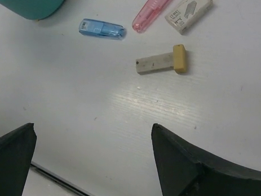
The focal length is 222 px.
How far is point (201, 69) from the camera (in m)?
0.281
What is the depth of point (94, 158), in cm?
33.5
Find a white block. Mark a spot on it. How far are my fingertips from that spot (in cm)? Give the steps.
Where the fingertips would meet: at (92, 129), depth ≈ 14.9 cm
White block: at (189, 11), depth ≈ 28.7 cm
Forward = object depth - fingertip depth = 28.7 - 14.9 = 13.8 cm
Right of the fingertips ≈ 12.0 cm
Down from the fingertips ≈ -13.6 cm
Straight-line distance = √(forward² + right² + down²) = √(13.8² + 12.0² + (-13.6)²) = 22.8 cm
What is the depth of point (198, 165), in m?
0.080
